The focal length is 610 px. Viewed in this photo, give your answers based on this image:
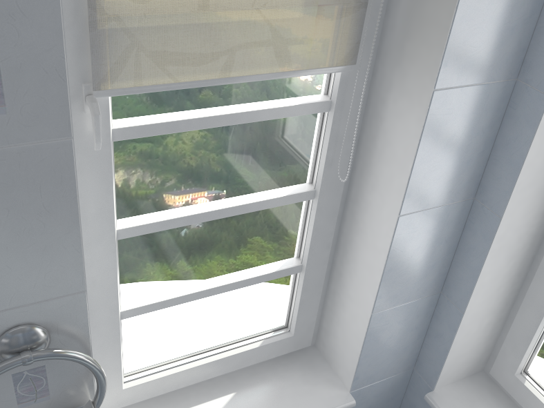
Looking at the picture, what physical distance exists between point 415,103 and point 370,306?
59 centimetres

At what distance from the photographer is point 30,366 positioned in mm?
1213

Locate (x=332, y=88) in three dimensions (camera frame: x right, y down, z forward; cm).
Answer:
(14, -27, 145)

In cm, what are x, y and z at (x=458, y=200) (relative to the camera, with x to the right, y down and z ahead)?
(48, -1, 159)

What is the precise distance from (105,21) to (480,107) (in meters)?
0.85

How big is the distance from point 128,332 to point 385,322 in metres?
0.72

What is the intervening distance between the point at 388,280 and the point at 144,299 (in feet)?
2.10

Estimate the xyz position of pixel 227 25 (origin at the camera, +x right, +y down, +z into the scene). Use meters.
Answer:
(-0.09, -0.35, 1.20)

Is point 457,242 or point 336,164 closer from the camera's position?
point 336,164

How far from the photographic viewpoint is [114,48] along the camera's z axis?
3.67ft

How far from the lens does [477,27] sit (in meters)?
1.28

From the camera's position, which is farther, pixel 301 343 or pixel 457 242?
pixel 301 343

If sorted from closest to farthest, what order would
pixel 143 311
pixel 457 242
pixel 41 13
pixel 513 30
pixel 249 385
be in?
1. pixel 41 13
2. pixel 513 30
3. pixel 143 311
4. pixel 457 242
5. pixel 249 385

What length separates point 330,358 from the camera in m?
1.95

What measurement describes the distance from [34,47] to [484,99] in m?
0.99

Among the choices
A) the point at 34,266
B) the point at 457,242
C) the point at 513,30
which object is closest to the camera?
the point at 34,266

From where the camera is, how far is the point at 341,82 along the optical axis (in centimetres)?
144

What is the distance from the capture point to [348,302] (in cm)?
179

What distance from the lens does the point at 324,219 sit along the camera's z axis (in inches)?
65.9

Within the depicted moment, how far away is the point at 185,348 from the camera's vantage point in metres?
1.72

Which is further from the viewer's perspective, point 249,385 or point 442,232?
point 249,385

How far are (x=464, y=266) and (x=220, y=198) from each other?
72 cm

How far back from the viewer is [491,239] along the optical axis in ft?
5.22
